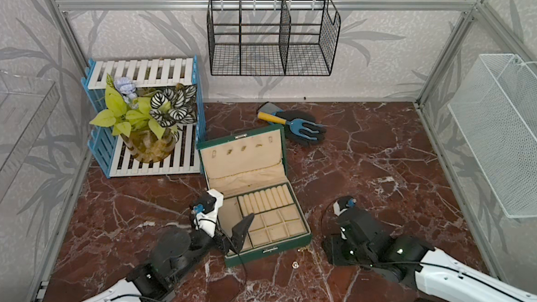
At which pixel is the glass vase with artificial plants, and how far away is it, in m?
(147, 120), 0.850 m
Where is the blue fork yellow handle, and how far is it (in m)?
(297, 126), 1.128 m
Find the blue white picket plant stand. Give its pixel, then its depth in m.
(146, 116), 0.851 m
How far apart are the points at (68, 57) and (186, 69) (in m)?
0.424
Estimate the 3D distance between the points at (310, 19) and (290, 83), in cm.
26.2
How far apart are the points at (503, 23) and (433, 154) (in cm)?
42.0
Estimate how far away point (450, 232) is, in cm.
92.3
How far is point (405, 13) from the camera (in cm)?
101.5
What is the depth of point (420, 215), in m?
0.955
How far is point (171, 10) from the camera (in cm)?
100.9
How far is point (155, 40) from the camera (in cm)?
107.6
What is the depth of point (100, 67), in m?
0.938
